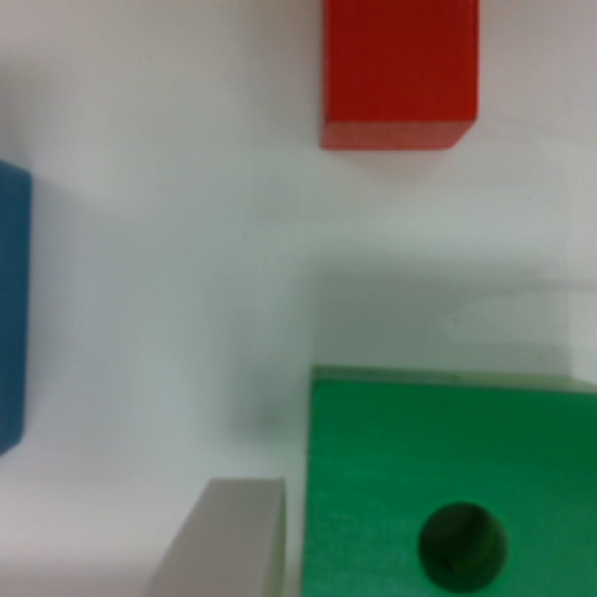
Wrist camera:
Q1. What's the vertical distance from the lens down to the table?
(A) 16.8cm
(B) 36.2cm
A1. A

